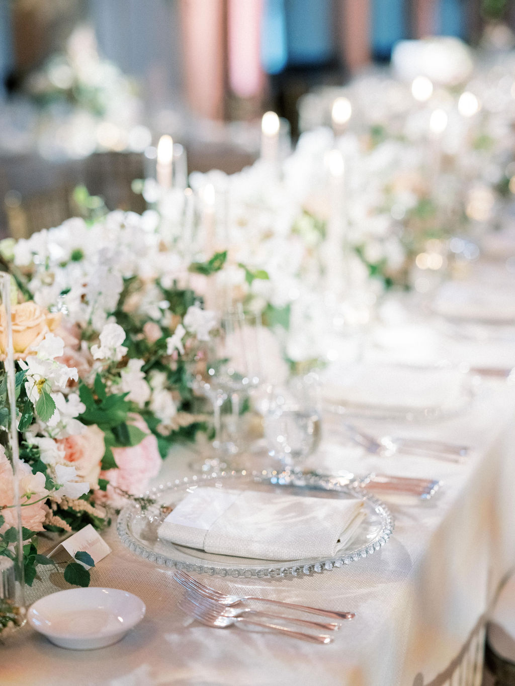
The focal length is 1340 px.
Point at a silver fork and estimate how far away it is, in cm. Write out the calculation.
Location: (242, 598)
Edge pixels: (175, 579), (351, 618)
Size in pixels = √((351 - 175)² + (618 - 579)²) = 180 px
Actual size ≈ 19.7 cm
Distance = focal length × actual size / size in pixels = 1340 × 19.7 / 180 = 146.7 cm
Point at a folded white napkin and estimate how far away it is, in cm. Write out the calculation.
Location: (263, 523)
Edge pixels: (162, 523), (358, 525)
Size in pixels = √((358 - 162)² + (525 - 523)²) = 196 px
Actual size ≈ 22.6 cm
Distance = focal length × actual size / size in pixels = 1340 × 22.6 / 196 = 154.5 cm
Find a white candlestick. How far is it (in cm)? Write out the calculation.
Location: (335, 223)
Edge pixels: (335, 150), (335, 292)
Size in pixels = 292 - 150 = 142 px
Actual size ≈ 27.2 cm
Distance = focal length × actual size / size in pixels = 1340 × 27.2 / 142 = 256.7 cm
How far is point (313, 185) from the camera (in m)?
2.632
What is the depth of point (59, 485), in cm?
148.7
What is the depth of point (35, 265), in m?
1.928
